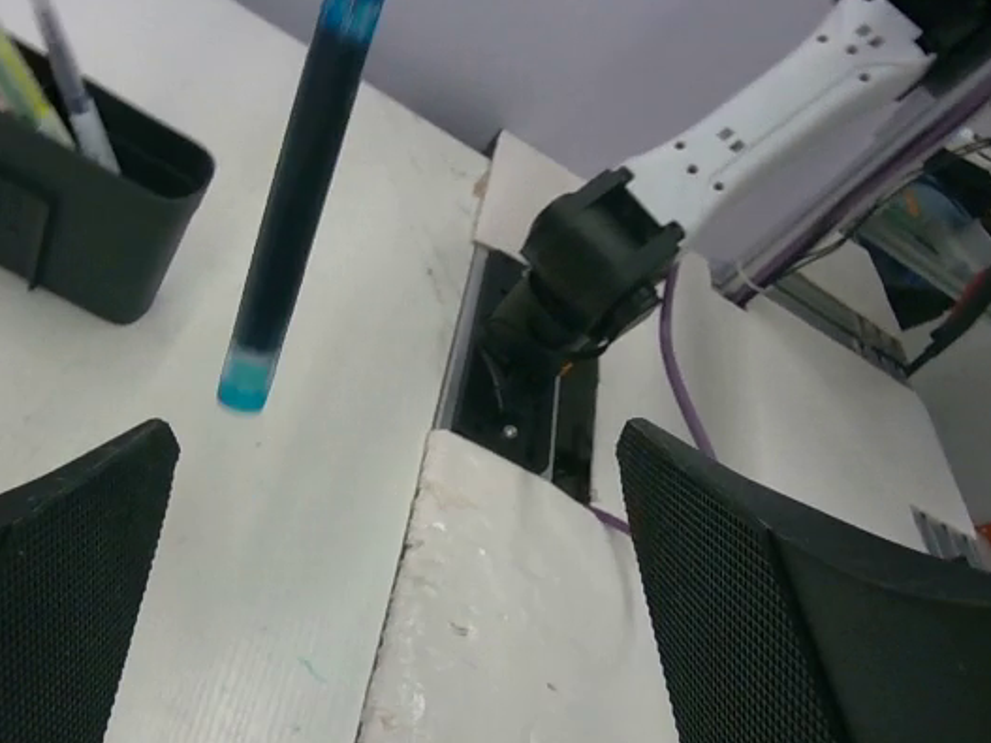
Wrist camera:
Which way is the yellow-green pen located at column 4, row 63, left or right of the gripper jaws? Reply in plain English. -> To line up with the yellow-green pen located at column 4, row 63, the gripper must shift left.
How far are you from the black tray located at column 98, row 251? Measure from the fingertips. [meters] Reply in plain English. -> Distance from the claw tips to the black tray located at column 98, row 251 is estimated at 0.265 m.
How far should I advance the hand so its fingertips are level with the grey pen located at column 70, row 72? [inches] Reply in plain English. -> Looking down the gripper's axis, the fingertips are behind the grey pen located at column 70, row 72 by 9.4 in.
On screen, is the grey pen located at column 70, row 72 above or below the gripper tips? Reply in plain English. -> The grey pen located at column 70, row 72 appears above the gripper tips in the picture.
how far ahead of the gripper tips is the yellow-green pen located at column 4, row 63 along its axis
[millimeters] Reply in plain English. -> Ignoring sideways offset, the yellow-green pen located at column 4, row 63 is ahead of the fingertips along the gripper's axis by 228 mm.
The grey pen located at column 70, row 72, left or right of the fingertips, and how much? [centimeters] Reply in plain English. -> The lateral move that lines the hand up with the grey pen located at column 70, row 72 is 15.6 cm to the left.
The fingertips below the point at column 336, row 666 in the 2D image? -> No.
